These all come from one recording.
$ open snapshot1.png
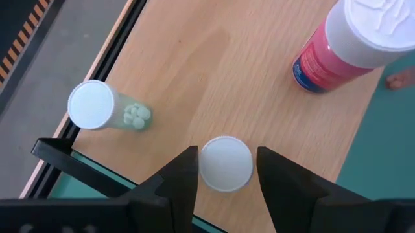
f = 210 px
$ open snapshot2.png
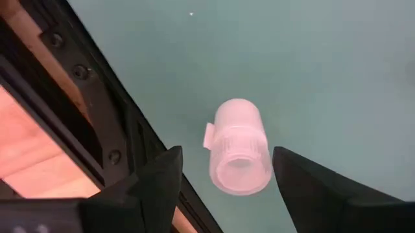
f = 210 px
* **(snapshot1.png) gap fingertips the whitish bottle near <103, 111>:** 3 inches
